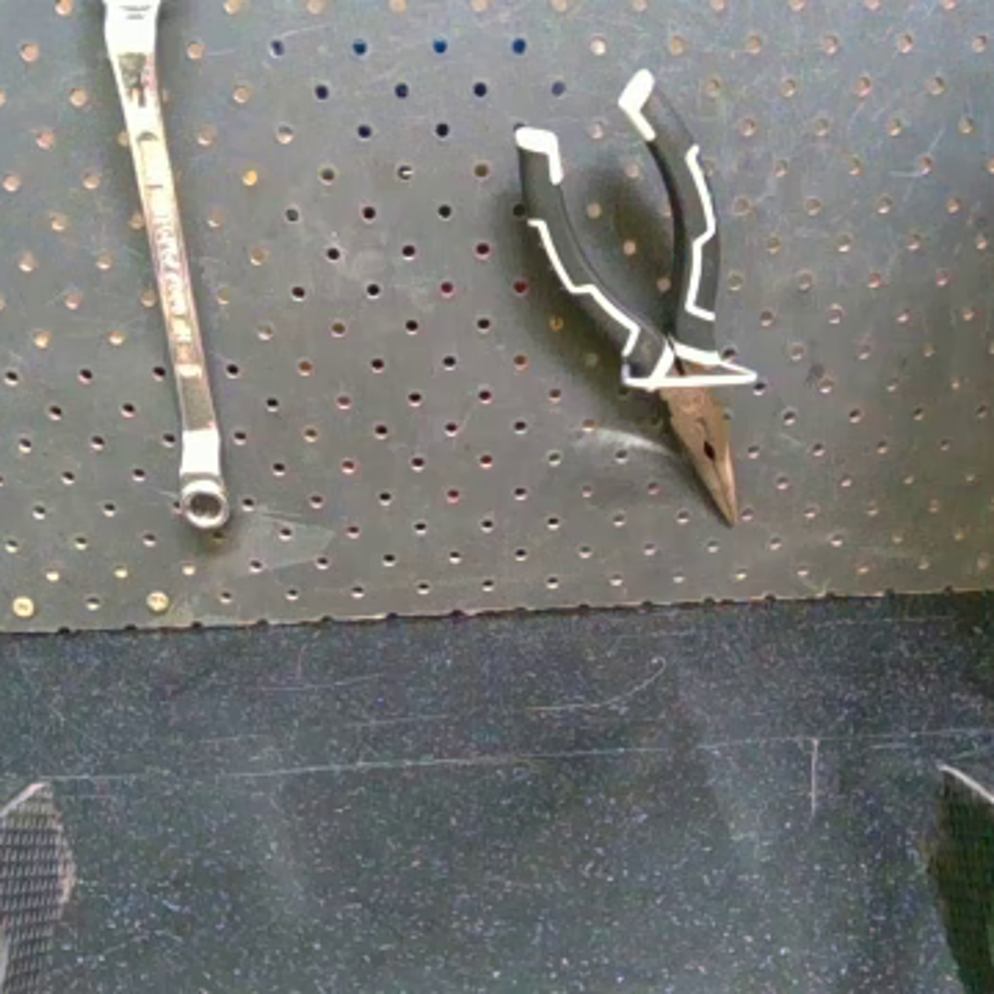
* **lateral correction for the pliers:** Right 55 millimetres.
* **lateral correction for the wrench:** Left 112 millimetres.
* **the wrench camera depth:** 322 millimetres.
